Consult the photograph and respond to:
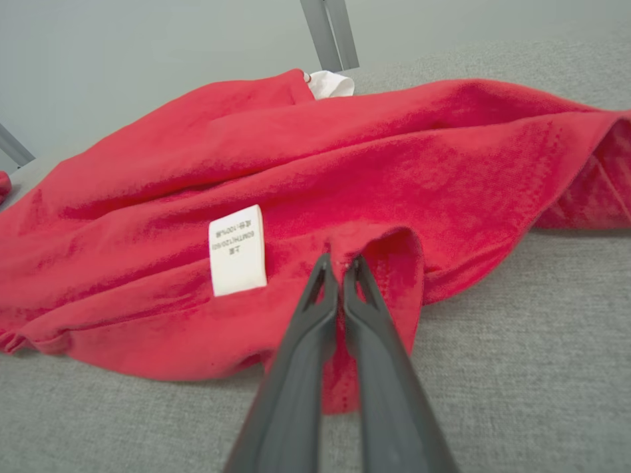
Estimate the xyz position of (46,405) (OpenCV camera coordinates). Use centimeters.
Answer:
(-13.6, 8.6, 16.6)

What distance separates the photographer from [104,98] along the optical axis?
0.809 m

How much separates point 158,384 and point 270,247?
3.16 inches

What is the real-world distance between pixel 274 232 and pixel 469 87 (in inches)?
4.25

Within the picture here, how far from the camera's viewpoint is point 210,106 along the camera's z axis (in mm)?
255

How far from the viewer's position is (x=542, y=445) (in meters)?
0.093

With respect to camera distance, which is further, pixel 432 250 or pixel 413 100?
pixel 413 100

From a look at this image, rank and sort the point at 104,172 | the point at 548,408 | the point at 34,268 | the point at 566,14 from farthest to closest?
the point at 566,14
the point at 104,172
the point at 34,268
the point at 548,408

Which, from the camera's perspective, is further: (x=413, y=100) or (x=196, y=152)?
(x=196, y=152)

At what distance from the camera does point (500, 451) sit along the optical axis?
0.314 feet

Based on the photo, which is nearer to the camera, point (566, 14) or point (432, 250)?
point (432, 250)

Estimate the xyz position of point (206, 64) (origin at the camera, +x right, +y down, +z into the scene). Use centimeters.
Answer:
(-22.7, -36.0, 69.1)

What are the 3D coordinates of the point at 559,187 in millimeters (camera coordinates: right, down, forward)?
(84, -17, 109)

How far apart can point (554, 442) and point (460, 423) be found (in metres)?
0.027

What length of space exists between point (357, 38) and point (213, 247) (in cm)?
59.1

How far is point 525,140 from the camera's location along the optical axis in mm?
114

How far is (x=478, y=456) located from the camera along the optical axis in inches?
3.81

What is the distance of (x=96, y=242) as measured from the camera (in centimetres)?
20.0

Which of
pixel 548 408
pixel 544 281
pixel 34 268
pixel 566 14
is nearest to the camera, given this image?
pixel 548 408

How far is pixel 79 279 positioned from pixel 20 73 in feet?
3.140

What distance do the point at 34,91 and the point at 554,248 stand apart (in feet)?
3.755

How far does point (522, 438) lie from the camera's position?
96 millimetres

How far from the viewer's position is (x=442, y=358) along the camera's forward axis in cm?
11.6
